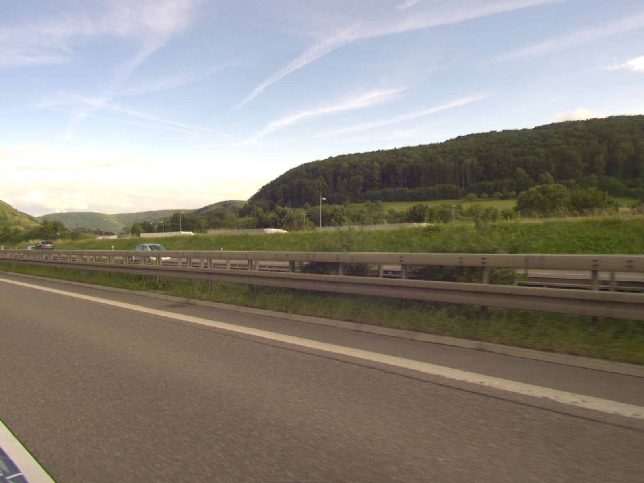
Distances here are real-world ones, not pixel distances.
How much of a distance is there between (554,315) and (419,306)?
2.15 metres

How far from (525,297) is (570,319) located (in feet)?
2.92

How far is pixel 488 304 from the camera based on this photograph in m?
5.76

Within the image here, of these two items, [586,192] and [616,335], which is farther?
[586,192]

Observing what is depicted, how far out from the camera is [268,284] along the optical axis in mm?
8495

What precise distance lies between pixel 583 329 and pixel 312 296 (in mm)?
5065

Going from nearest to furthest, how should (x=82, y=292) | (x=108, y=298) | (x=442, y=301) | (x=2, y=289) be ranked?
(x=442, y=301) < (x=108, y=298) < (x=82, y=292) < (x=2, y=289)

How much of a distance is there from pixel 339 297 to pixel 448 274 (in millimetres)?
2221

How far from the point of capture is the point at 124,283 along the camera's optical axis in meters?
13.1

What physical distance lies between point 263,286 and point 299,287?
1.02 metres

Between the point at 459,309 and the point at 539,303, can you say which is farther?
the point at 459,309

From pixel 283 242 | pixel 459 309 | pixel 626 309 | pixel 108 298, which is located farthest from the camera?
pixel 283 242

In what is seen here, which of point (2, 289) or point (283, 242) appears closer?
point (2, 289)

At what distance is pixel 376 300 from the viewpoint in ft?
24.4

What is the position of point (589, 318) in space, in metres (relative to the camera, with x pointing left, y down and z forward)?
(-3.35, 0.94, 5.24)

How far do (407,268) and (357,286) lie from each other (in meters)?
1.50

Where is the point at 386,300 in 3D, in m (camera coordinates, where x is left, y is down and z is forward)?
(-1.16, 1.04, 7.35)

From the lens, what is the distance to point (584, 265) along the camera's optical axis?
5.26 meters

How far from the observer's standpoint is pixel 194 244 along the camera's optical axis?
156 ft

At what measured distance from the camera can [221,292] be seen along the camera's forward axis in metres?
10.7

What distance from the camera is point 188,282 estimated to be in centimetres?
1197

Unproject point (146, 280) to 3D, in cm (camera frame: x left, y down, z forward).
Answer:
(571, 124, 1275)

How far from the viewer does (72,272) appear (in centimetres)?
1691
